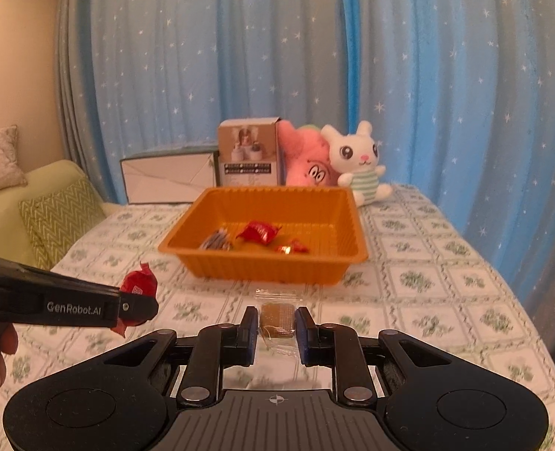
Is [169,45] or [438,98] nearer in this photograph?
[438,98]

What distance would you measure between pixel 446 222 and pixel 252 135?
45.9 cm

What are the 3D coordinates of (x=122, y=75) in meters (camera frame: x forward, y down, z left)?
(1.007, -0.712, 0.710)

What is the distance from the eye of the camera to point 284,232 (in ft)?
1.614

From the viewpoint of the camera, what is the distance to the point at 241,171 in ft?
2.062

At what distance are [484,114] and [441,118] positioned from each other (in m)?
0.143

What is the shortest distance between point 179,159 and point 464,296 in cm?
62.9

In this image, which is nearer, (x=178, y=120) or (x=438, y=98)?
(x=438, y=98)

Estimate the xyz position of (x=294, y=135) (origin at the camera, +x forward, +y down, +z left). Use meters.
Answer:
(0.601, -0.202, -0.038)

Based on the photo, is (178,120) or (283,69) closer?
(283,69)

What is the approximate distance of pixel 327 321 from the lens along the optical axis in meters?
0.305

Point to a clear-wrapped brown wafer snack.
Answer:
(277, 319)

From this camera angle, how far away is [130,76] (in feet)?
3.253

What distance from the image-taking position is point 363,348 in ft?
0.269

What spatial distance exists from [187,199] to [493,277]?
66.3 centimetres

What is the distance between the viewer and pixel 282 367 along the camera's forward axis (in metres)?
0.252

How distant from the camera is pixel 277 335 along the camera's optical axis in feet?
0.395

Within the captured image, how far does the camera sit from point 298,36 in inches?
27.63
